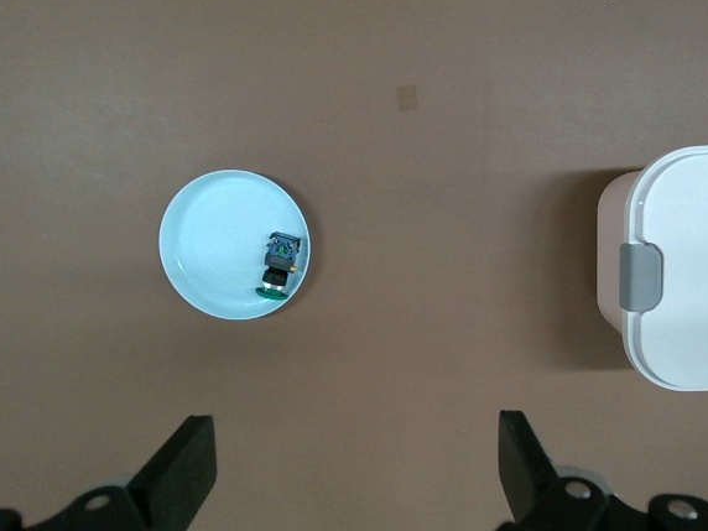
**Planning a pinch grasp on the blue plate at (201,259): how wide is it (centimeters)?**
18.5

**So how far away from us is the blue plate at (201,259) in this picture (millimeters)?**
600

